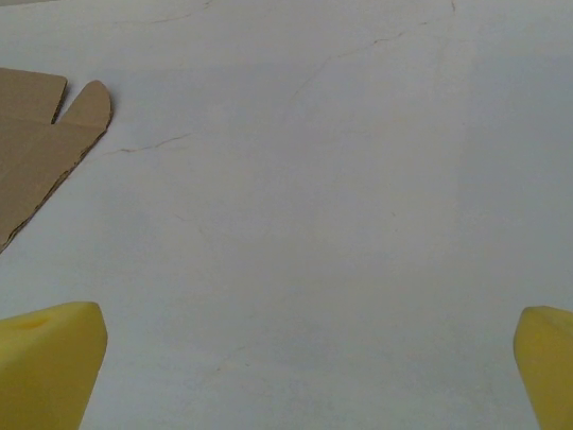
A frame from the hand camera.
from the fingertips, is the box at (30, 149) under 50 cm away
Reply YES or NO. Answer: YES.
